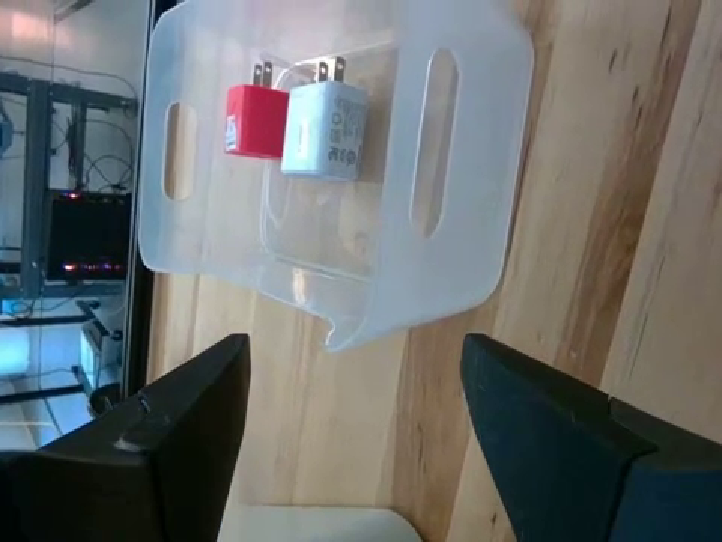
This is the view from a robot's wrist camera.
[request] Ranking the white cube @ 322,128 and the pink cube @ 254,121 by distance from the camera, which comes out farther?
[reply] The pink cube.
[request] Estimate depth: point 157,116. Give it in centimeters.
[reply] Depth: 27 cm.
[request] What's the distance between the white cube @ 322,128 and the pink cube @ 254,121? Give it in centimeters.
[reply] About 7 cm, straight-line.
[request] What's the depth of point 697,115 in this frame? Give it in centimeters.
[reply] Roughly 16 cm.
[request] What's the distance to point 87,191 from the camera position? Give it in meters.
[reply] Looks like 2.50 m.
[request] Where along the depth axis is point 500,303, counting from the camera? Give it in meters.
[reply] 0.20 m or so.
